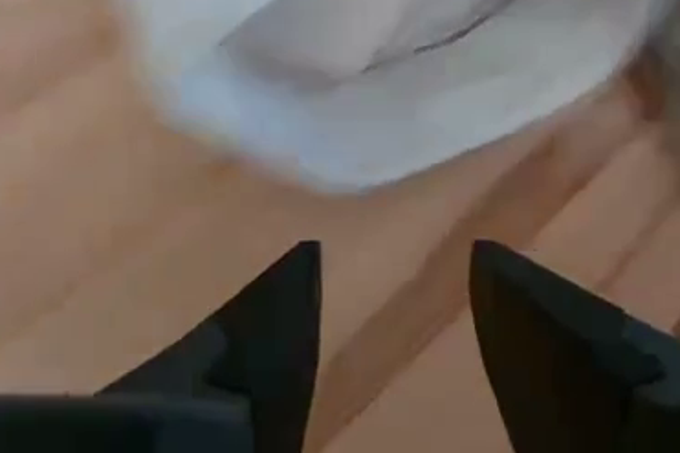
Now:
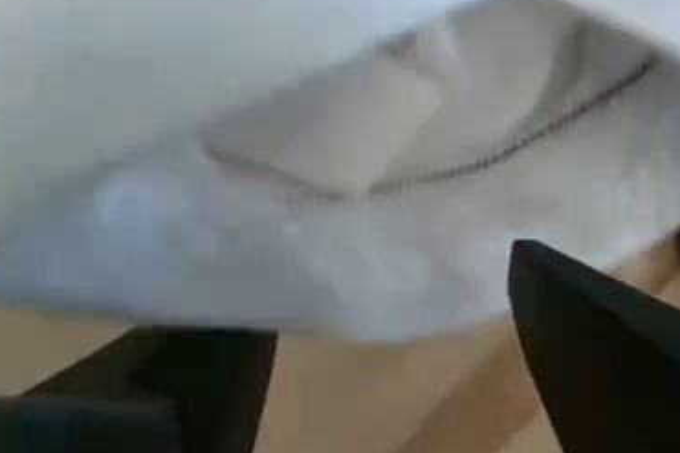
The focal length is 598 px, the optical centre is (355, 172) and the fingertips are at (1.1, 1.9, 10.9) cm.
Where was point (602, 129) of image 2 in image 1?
out of view
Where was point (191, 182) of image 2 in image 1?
[234, 83]
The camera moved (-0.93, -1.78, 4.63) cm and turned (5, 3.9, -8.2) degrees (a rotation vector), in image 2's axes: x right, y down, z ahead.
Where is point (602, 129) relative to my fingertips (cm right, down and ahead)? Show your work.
Same point in image 1: out of view, so can't triangulate
Depth by eye ~ 14.0 cm
Right of the camera = (x - centre x) * depth / focal length = (602 - 355) * 14.0 / 598 = 5.8 cm
Down from the camera = (y - centre y) * depth / focal length = (129 - 172) * 14.0 / 598 = -1.0 cm
From the fingertips = (right, down, depth) - fingertips = (5.8, -1.0, 14.0) - (1.1, 1.9, 10.9) = (4.7, -2.9, 3.1) cm
If I closed now, would that point be between the fingertips? no
